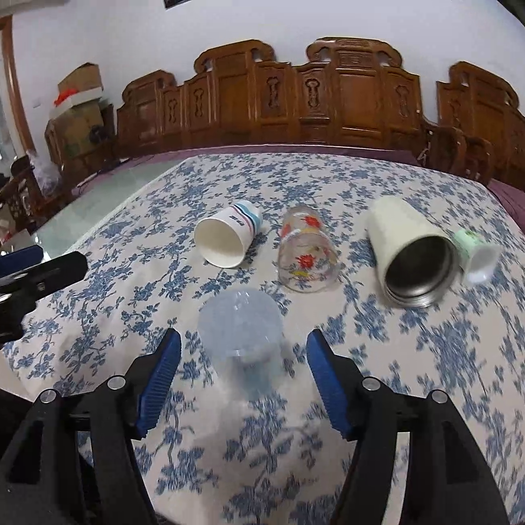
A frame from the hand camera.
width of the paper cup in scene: 6.6 cm.
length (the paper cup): 9.8 cm.
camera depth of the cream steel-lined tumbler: 22.6 cm.
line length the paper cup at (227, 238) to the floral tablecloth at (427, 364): 26.1 cm.
